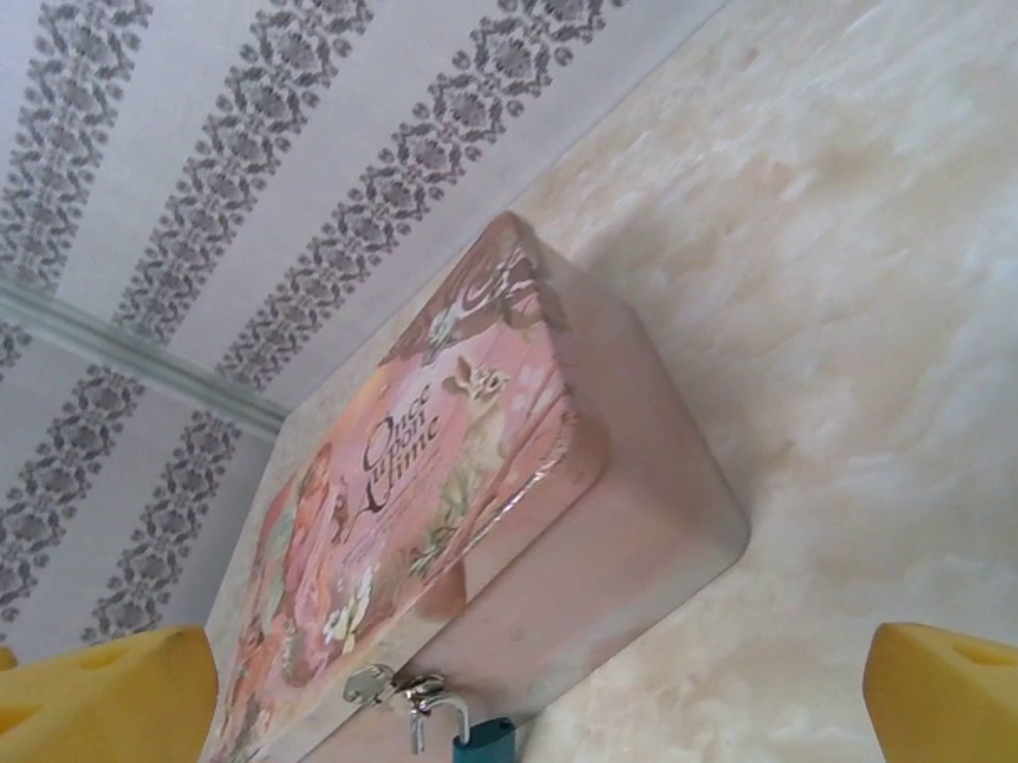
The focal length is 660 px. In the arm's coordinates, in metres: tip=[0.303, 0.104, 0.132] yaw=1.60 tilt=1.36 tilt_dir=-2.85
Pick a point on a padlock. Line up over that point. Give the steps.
Padlock: pixel (485, 758)
Going straight down, the gripper lands: below the picture
Gap right in the picture ≈ -0.144 m
Gap up in the picture ≈ 0.040 m
Picture right, in the arm's axes = (cos(yaw), sin(yaw)) = (cos(1.60), sin(1.60)) = (-0.029, 1.000)
Picture up, in the arm's axes = (-sin(yaw), cos(yaw)) = (-1.000, -0.029)
Move = gap right * picture right + gap up * picture up = -0.144 * (-0.029, 1.000) + 0.040 * (-1.000, -0.029) = (-0.036, -0.145) m
Target = tip + move = (0.303, 0.104) + (-0.036, -0.145) = (0.267, -0.041) m
Distance to move = sqrt((-0.036)^2 + (-0.145)^2) = 0.149 m
Lined up to begin with (within 0.02 m)? 0.149 >= 0.02, so no
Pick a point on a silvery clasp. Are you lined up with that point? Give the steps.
Silvery clasp: pixel (388, 686)
Going straight down, the gripper lands: below the picture
Gap right in the picture ≈ -0.135 m
Gap up in the picture ≈ 0.051 m
Picture right, in the arm's axes = (cos(yaw), sin(yaw)) = (cos(1.60), sin(1.60)) = (-0.029, 1.000)
Picture up, in the arm's axes = (-sin(yaw), cos(yaw)) = (-1.000, -0.029)
Move = gap right * picture right + gap up * picture up = -0.135 * (-0.029, 1.000) + 0.051 * (-1.000, -0.029) = (-0.047, -0.136) m
Target = tip + move = (0.303, 0.104) + (-0.047, -0.136) = (0.256, -0.032) m
Distance to move = sqrt((-0.047)^2 + (-0.136)^2) = 0.144 m
Lined up (within 0.02 m)? 0.144 >= 0.02, so no
